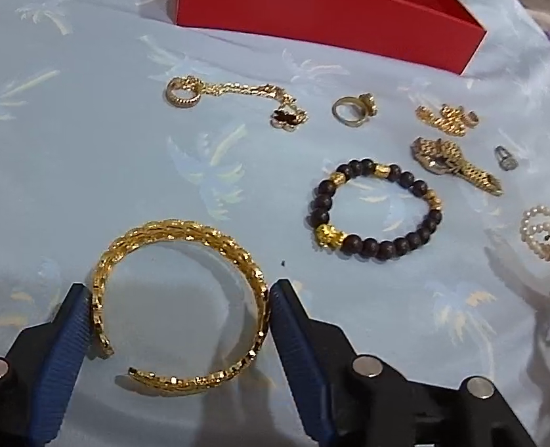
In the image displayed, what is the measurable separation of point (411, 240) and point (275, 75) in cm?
12.1

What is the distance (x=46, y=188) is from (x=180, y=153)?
0.059 metres

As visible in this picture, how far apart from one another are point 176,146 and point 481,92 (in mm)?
269

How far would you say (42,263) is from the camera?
0.122 meters

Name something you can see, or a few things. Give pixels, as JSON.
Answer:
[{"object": "thin gold chain", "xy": [243, 88]}, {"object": "dark bead bracelet", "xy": [375, 211]}, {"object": "gold bangle", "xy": [178, 241]}]

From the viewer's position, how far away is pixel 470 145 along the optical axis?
0.248 meters

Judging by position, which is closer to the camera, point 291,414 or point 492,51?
point 291,414

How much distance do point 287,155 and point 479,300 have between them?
116mm

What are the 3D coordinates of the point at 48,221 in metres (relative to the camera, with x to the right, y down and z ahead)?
(-0.082, 0.000, 0.131)

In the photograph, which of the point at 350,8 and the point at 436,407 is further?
the point at 350,8

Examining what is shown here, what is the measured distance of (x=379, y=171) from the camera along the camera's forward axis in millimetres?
195

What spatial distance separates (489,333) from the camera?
0.164m

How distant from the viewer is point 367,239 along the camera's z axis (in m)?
0.167

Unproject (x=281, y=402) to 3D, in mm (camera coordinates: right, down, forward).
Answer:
(5, 58, 124)

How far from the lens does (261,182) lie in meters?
0.173

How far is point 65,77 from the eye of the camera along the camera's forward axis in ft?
0.575

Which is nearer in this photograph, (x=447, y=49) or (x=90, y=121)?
(x=90, y=121)

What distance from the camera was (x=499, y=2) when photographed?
18.57 inches
